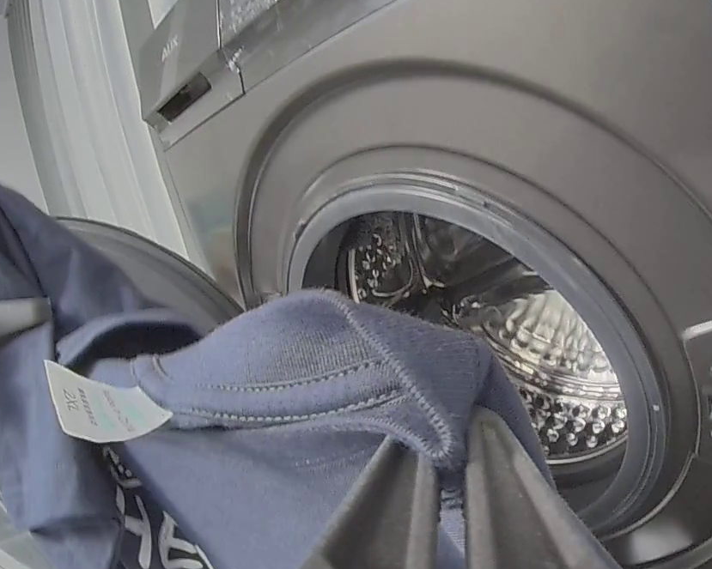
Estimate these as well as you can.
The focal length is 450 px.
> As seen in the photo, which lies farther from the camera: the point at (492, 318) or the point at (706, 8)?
Probably the point at (492, 318).
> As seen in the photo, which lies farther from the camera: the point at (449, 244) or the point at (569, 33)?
Probably the point at (449, 244).
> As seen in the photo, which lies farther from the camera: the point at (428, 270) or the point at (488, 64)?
Probably the point at (428, 270).
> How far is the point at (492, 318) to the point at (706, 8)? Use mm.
Roughly 563 millimetres.
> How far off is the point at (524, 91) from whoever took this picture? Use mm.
The depth is 183 millimetres.
